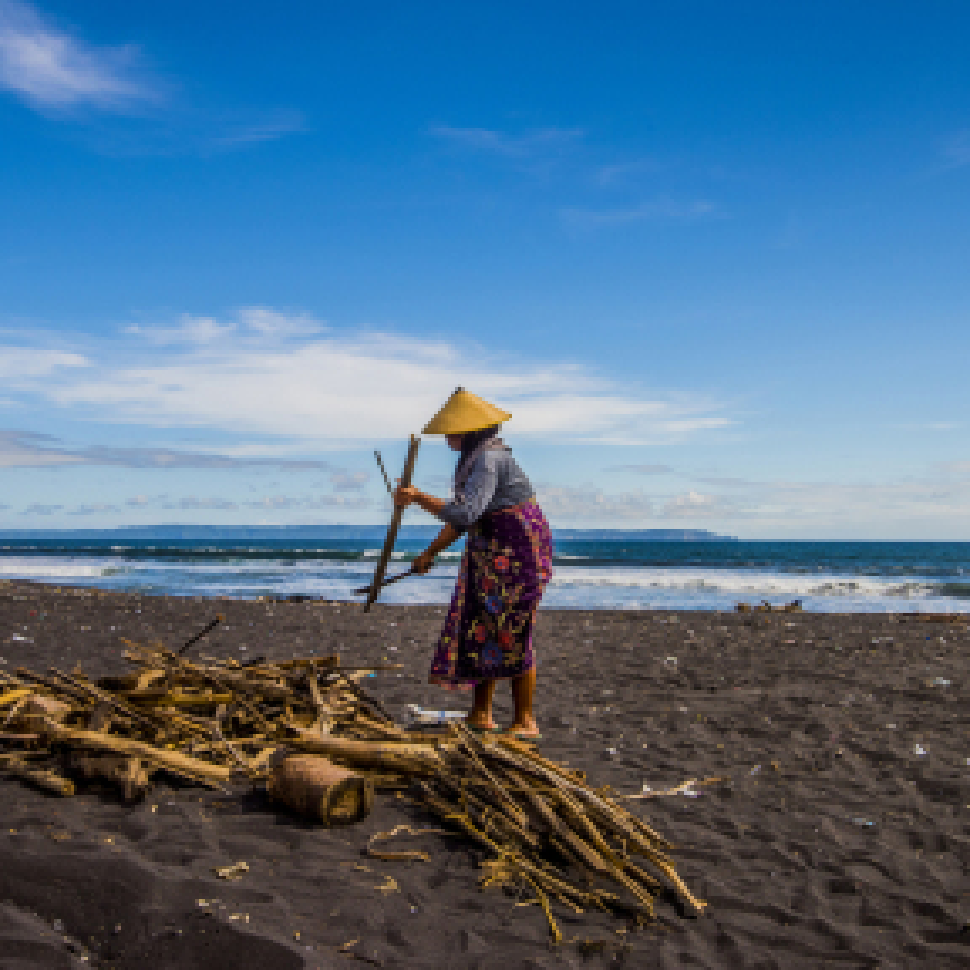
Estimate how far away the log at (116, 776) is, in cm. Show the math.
Edges: (71, 755), (144, 797)
Physical size: about 36.5 cm
Size in the image = sqrt((144 - 71)^2 + (797 - 755)^2) = 84 px
Focal length: about 870 px
Depth = focal length * physical size / size in the image = 870 * 36.5 / 84 = 378.0 cm
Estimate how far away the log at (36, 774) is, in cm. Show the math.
Edges: (6, 762), (74, 792)
Physical size: about 32.2 cm
Size in the image = sqrt((74 - 6)^2 + (792 - 762)^2) = 74 px
Depth = focal length * physical size / size in the image = 870 * 32.2 / 74 = 378.6 cm
